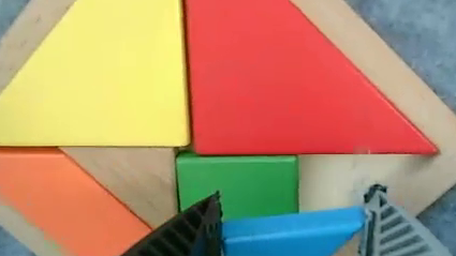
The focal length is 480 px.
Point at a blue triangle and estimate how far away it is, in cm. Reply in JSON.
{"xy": [277, 250], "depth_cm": 12.3}
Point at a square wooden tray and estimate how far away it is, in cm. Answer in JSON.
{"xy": [388, 78], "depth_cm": 13.1}
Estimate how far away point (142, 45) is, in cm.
13.3
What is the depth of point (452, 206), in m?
0.151
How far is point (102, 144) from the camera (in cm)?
14.2
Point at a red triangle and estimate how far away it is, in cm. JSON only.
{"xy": [270, 62], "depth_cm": 13.2}
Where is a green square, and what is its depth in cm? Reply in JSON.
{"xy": [236, 185], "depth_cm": 14.2}
